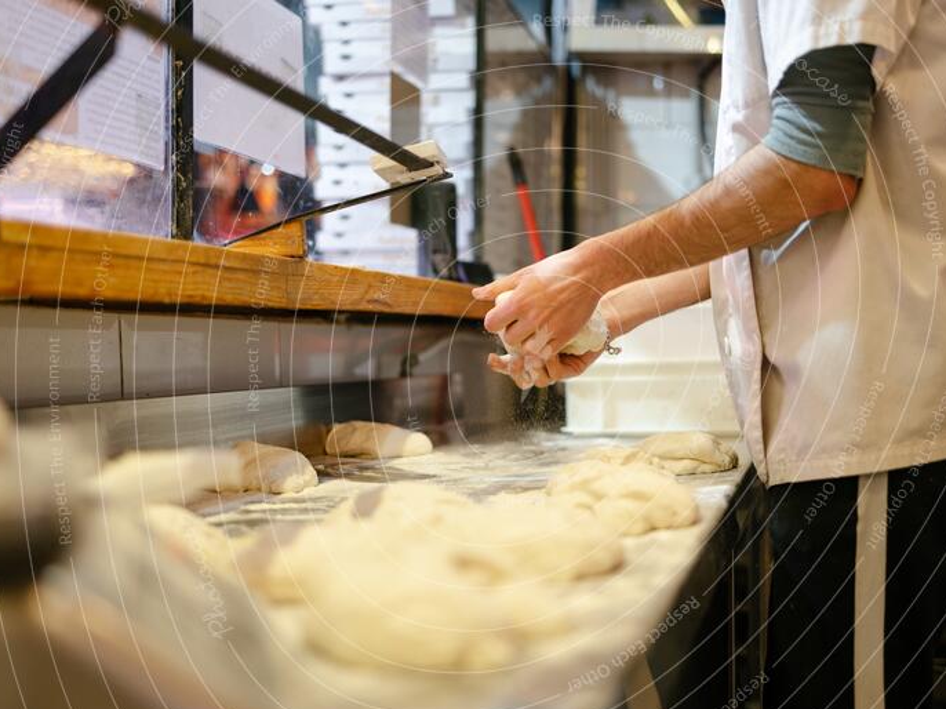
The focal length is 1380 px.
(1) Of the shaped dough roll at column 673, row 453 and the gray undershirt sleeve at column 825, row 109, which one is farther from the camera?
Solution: shaped dough roll
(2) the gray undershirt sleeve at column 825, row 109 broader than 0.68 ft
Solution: No
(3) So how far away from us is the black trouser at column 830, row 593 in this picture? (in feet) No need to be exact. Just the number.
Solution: 5
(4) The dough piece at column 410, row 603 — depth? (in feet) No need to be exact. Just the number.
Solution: 4
